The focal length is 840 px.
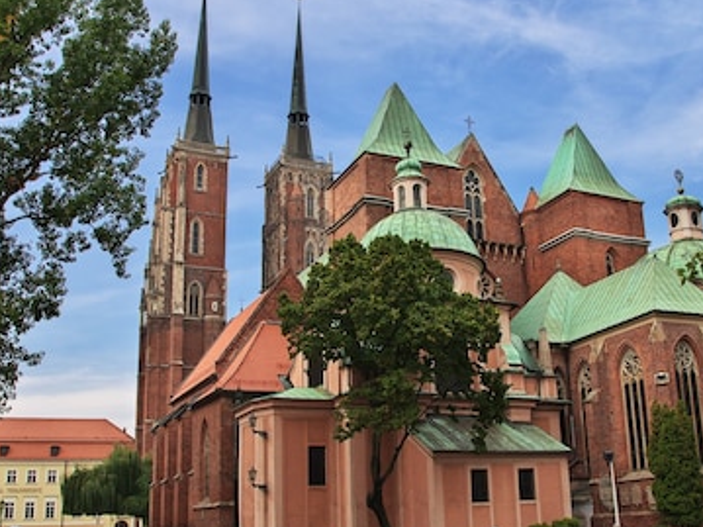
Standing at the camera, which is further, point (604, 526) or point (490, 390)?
point (604, 526)

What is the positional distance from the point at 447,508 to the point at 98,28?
19.3 meters

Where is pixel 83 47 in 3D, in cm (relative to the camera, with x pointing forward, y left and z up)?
(2059, 617, 498)

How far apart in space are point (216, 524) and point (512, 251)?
875 inches

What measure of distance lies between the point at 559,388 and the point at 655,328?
656 centimetres

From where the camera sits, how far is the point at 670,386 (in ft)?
115

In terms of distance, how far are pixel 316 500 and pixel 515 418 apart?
29.6 feet

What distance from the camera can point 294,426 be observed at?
32744 millimetres

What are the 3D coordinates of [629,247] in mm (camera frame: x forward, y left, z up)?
(47911, -16197, 932)

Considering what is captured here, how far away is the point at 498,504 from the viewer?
3046 centimetres

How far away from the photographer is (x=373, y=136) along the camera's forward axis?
48310mm

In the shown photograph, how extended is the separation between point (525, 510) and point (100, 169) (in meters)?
19.6

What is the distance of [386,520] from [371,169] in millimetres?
21628

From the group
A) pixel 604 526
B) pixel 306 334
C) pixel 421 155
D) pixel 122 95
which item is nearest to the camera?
pixel 122 95

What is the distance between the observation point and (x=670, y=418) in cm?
3254

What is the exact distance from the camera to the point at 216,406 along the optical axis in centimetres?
3986

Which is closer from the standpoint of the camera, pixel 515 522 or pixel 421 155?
pixel 515 522

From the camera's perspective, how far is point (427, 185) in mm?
44869

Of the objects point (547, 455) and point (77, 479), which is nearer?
point (547, 455)

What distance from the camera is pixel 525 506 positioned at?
30.9 m

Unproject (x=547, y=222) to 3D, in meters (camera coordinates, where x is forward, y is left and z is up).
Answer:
(48.89, -11.53, 2.42)

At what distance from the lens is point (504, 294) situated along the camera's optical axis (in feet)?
152

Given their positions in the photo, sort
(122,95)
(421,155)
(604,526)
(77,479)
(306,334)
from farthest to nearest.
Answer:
(77,479) > (421,155) > (604,526) > (306,334) > (122,95)
